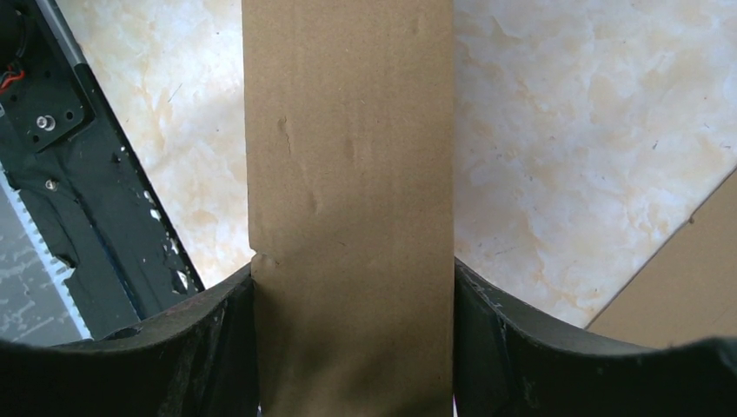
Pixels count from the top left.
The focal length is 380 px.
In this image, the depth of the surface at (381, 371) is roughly 111 mm.
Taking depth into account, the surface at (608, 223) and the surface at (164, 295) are 363 mm apart.
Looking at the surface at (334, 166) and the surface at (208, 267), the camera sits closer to the surface at (334, 166).
